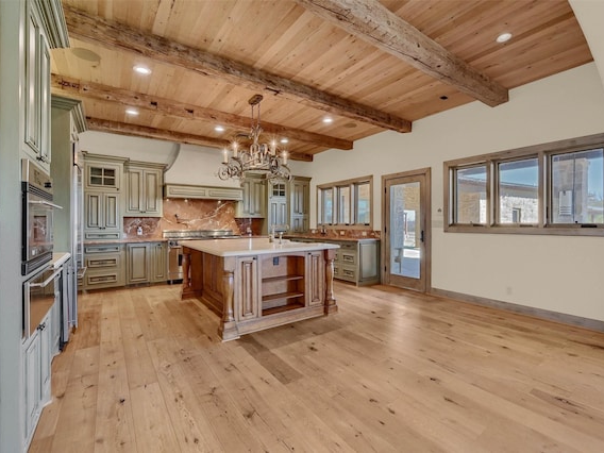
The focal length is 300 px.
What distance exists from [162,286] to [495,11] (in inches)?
232

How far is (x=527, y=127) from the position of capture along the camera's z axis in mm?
3682

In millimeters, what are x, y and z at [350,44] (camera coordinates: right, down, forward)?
(474, -1763, 2908)

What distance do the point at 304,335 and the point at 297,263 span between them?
1014 millimetres

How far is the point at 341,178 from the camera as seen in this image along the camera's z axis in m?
6.77

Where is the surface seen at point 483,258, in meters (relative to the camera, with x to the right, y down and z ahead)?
(2.56, 0.46, 4.17)

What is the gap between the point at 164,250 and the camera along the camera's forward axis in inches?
225

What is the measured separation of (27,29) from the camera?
1.49 metres

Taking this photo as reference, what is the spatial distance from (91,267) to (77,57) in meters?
3.28

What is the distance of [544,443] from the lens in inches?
62.2

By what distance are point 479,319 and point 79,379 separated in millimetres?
4022

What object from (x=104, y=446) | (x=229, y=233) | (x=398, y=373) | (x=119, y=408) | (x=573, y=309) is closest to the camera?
(x=104, y=446)

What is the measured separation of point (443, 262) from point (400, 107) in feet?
8.08

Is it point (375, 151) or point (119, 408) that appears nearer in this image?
point (119, 408)

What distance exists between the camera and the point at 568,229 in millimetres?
3380

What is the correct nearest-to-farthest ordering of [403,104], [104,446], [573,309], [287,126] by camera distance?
[104,446] < [573,309] < [403,104] < [287,126]

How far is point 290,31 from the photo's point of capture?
108 inches

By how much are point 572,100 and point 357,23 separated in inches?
111

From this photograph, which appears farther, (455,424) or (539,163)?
(539,163)

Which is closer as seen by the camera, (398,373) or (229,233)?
(398,373)

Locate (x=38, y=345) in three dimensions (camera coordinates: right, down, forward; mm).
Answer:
(-1505, 681, 1785)

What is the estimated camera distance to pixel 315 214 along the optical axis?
760 cm

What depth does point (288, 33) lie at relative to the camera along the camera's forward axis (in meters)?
2.76
